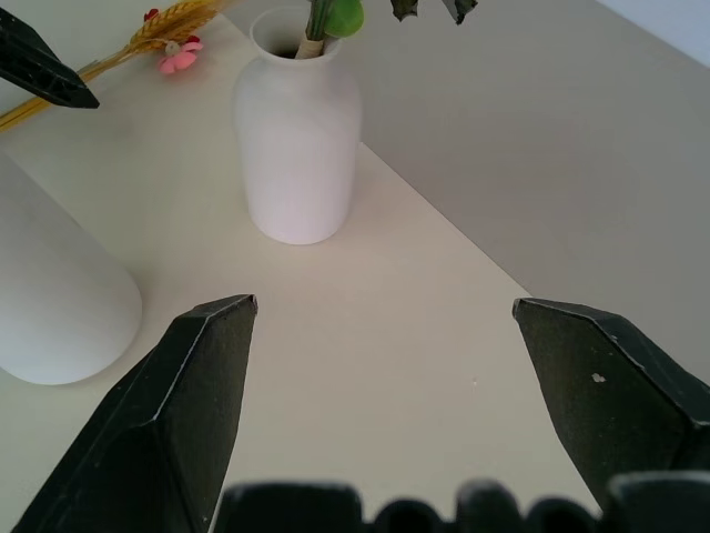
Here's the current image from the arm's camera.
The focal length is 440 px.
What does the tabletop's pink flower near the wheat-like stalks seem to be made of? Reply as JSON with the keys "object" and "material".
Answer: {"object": "pink flower", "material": "probably plastic or fabric, as it looks artificial"}
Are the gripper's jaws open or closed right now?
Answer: The gripper is open, with a wide gap between its two black jaws.
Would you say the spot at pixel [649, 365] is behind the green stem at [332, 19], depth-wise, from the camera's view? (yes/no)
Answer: No.
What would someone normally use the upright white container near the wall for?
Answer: It is a vase, normally used to hold and display flowers or plants.
